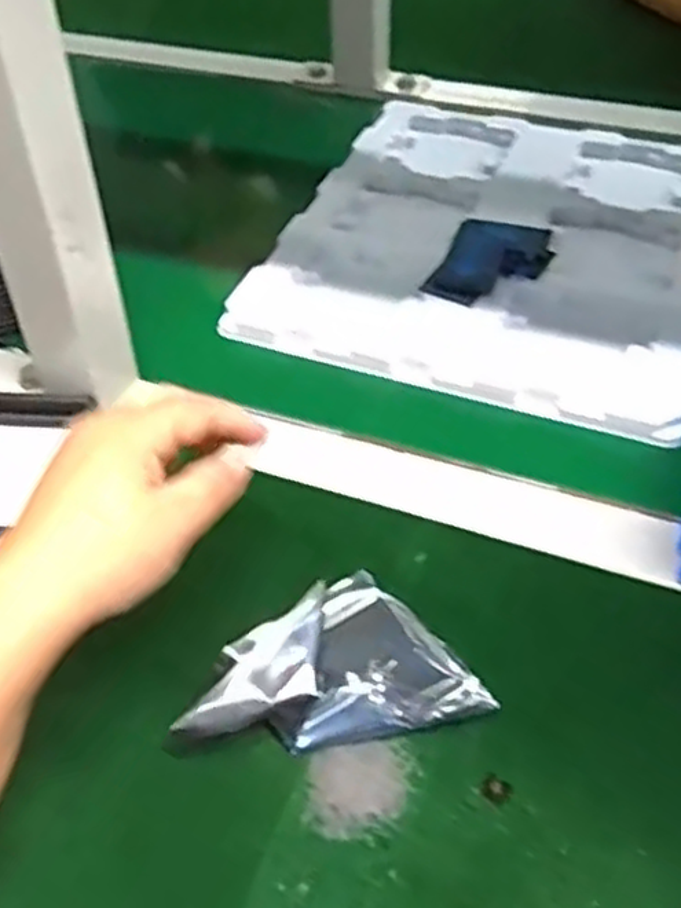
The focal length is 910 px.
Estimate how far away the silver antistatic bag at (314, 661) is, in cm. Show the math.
Endpoints: (169, 744), (473, 673)
True size: about 12.8 cm
Size in pixels = sqrt((473 - 169)^2 + (744 - 673)^2) = 312 px
Distance from the camera = focal length * true size / size in pixels = 910 * 12.8 / 312 = 37.3 cm
